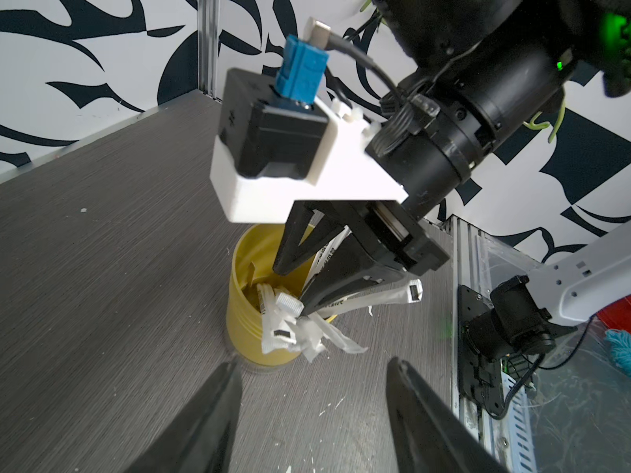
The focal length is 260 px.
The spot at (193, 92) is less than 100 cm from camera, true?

Yes.

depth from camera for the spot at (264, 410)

31.4 cm.

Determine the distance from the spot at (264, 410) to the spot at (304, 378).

6.0 cm.

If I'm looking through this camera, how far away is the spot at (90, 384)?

27.3 cm.

